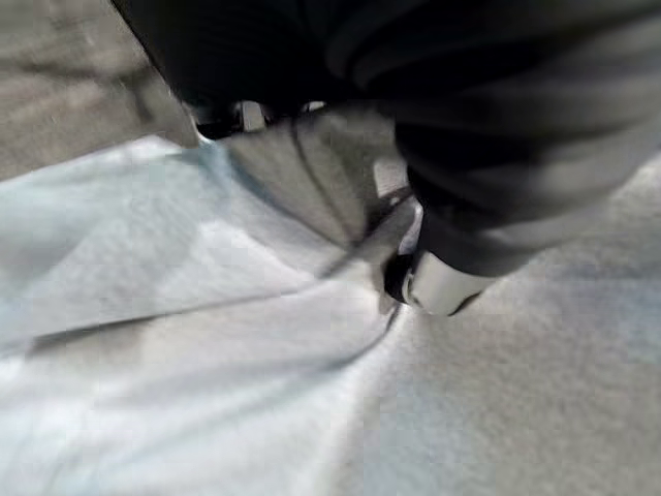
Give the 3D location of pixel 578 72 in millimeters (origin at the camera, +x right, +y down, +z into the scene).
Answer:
(32, -25, 42)

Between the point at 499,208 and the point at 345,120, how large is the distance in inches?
2.28

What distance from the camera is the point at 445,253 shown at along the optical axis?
80 mm

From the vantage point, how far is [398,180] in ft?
0.342

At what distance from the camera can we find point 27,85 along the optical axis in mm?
453

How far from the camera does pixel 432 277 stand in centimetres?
8.9

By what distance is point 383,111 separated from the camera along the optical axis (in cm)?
6.4

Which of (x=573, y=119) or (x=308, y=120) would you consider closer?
(x=573, y=119)

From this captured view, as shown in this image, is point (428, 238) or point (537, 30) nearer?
point (537, 30)

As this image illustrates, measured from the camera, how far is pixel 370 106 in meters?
0.100

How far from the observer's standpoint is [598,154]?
50mm

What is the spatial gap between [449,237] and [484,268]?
1.4 cm

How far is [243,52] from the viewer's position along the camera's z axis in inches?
2.86

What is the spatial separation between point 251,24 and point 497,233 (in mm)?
66

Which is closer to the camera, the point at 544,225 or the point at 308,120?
the point at 544,225

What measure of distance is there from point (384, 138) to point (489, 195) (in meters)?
0.051

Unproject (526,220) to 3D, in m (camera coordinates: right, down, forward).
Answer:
(0.037, -0.009, 0.064)

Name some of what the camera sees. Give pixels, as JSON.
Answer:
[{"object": "cloth", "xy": [208, 362]}]
